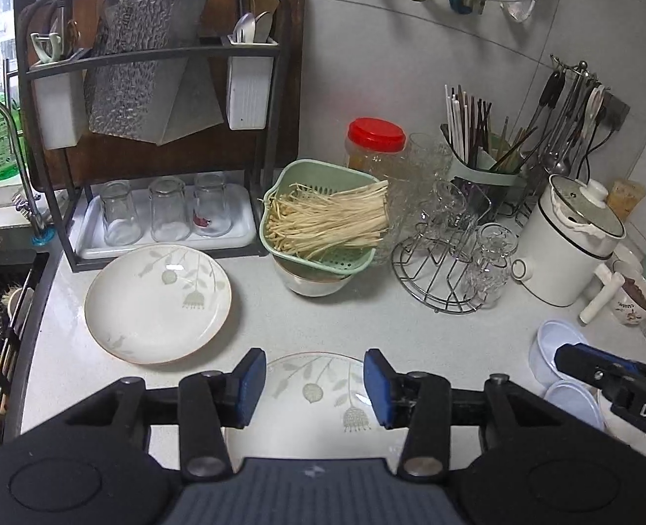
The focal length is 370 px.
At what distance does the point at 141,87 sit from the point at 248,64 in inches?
4.66

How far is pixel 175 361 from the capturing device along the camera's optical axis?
1.209ft

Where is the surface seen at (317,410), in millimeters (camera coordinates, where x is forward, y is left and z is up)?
(363, 5, -154)

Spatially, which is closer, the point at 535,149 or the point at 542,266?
the point at 542,266

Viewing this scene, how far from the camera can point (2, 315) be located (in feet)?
1.29

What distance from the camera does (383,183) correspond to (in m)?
0.45

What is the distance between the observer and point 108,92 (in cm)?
31.7

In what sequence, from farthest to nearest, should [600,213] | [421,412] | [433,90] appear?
1. [433,90]
2. [600,213]
3. [421,412]

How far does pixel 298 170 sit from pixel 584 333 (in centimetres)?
56.6

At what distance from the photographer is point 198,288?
1.497ft

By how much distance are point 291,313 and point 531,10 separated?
65.7 centimetres

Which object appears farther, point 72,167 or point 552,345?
point 552,345

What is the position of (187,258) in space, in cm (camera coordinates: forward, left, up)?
(46.9, 17.9, 0.6)

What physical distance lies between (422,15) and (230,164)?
1.275 feet

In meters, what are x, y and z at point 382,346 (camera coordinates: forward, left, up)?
(0.456, -0.075, -0.106)

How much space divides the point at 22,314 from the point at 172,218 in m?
0.27

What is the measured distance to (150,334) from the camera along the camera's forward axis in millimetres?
402

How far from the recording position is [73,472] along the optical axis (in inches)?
1.87

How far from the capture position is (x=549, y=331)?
19.38 inches

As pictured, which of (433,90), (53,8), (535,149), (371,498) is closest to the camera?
(371,498)

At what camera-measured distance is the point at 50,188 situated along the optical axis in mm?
350

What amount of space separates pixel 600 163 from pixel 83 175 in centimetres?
119.4

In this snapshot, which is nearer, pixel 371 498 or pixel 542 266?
pixel 371 498
